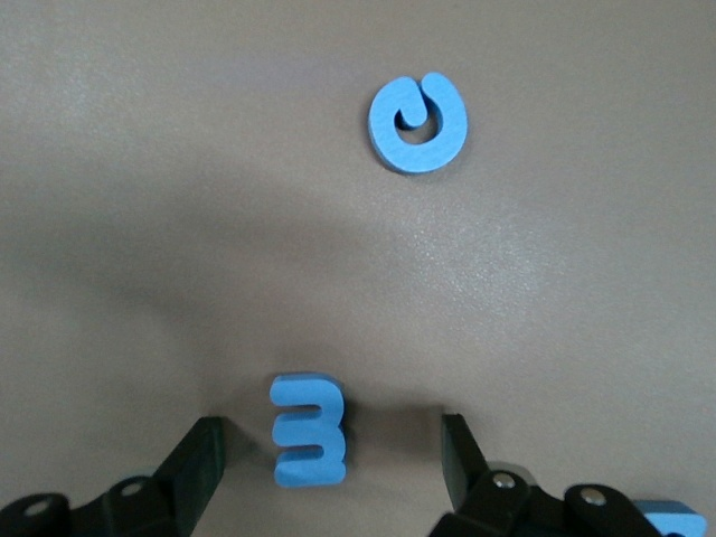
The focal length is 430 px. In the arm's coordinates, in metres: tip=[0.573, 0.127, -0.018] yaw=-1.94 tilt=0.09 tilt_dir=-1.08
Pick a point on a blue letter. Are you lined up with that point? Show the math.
Blue letter: at (308, 446)
Spot straight below the gripper: (332, 427)
Gap right in the image ≈ -0.008 m
Gap up in the image ≈ -0.001 m
Image right, in the arm's axes = (cos(yaw), sin(yaw)) = (cos(-1.94), sin(-1.94)) = (-0.361, -0.933)
Image up, in the arm's axes = (-sin(yaw), cos(yaw)) = (0.933, -0.361)
Move = gap right × image right + gap up × image up = -0.008 × (-0.361, -0.933) + (-0.001) × (0.933, -0.361) = (0.002, 0.008) m
Target = tip + move = (0.573, 0.127) + (0.002, 0.008) = (0.575, 0.135) m
Length of the move = √(0.002² + 0.008²) = 0.008 m
Lined up (within 0.02 m)? 0.008 < 0.02, so yes
